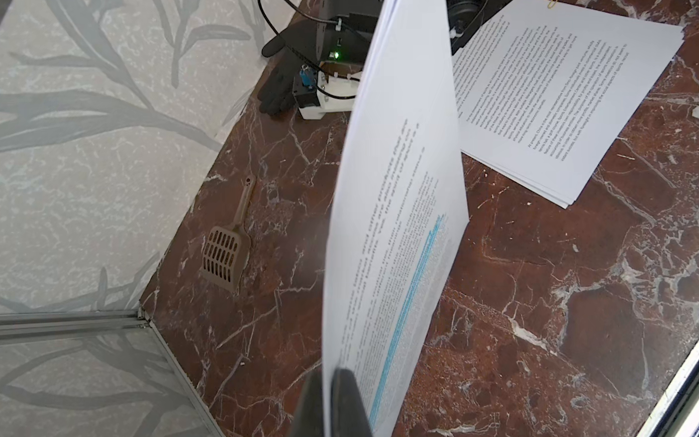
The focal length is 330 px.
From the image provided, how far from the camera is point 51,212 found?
508mm

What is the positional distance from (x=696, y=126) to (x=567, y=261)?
18.1 cm

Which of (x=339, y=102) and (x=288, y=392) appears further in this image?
(x=288, y=392)

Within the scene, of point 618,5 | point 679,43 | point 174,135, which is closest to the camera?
point 679,43

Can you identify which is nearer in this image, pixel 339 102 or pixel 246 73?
pixel 339 102

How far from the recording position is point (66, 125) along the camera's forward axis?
1.541ft

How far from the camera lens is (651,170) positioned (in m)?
0.373

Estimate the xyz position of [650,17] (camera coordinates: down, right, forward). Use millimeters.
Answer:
(-219, 347, 394)

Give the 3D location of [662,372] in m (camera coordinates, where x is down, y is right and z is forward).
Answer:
(0.137, 0.299, 0.347)

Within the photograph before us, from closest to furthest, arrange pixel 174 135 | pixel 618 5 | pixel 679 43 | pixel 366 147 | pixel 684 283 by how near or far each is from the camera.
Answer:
1. pixel 366 147
2. pixel 684 283
3. pixel 679 43
4. pixel 618 5
5. pixel 174 135

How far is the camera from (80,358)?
57.9 centimetres

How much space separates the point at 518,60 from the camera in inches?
17.59

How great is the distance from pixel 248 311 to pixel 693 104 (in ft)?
2.053

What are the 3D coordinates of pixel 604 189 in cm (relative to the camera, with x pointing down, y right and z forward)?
(-3.1, 28.2, 38.7)

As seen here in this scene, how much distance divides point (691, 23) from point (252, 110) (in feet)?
2.065

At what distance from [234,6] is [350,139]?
25.11 inches

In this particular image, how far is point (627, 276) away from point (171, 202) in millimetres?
722

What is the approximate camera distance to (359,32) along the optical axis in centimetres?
30.0

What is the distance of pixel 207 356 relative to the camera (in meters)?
0.585

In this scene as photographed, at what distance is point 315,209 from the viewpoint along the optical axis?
54.3 centimetres

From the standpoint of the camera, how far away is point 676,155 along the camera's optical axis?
366 mm

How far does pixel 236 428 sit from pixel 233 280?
213 millimetres

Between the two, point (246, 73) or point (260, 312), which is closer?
point (260, 312)
